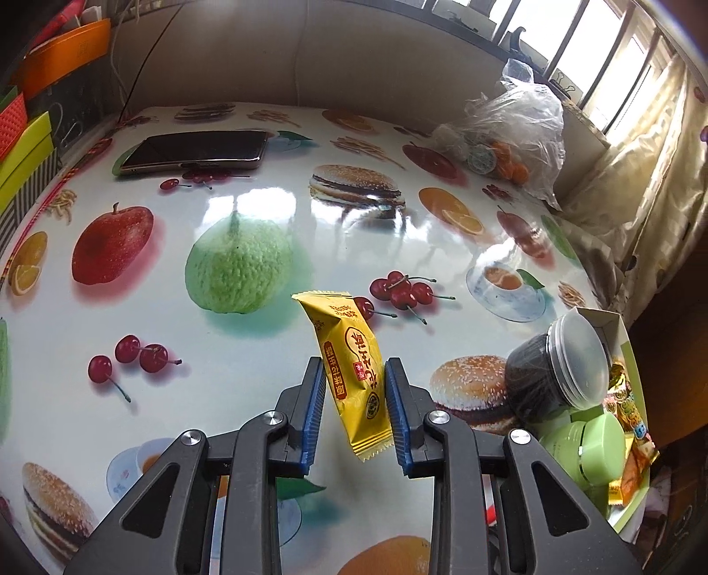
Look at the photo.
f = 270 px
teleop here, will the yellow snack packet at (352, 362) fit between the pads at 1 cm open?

no

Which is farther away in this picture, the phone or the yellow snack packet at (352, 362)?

the phone

